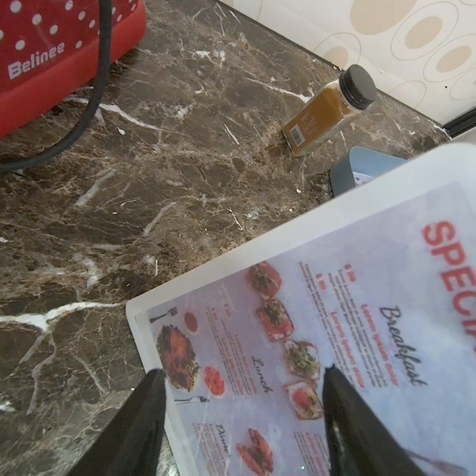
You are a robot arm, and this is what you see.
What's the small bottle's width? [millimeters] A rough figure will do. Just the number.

45

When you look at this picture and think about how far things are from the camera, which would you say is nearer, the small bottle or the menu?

menu

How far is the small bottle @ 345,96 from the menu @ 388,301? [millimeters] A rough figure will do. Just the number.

253

